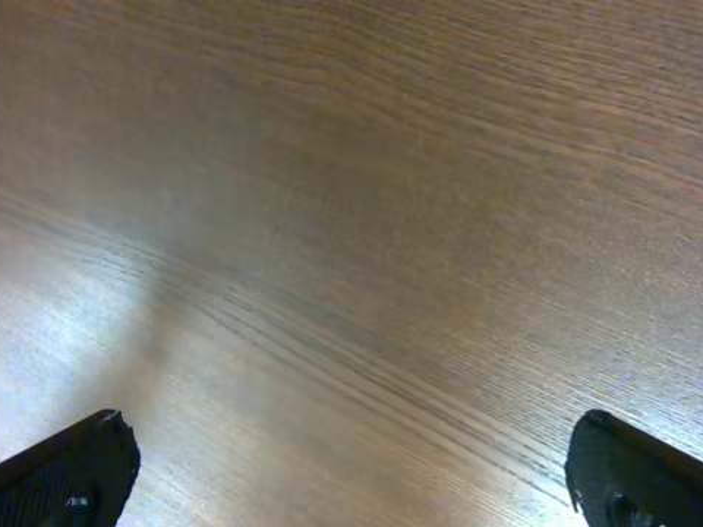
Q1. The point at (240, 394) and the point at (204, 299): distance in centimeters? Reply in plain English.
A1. approx 7.3 centimeters

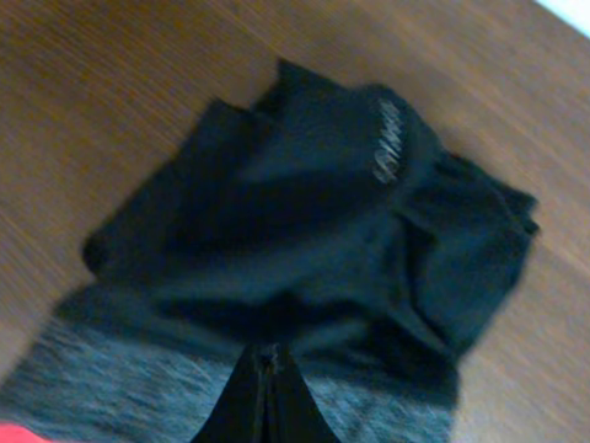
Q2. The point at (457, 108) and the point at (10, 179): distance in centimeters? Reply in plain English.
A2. approx 33.5 centimeters

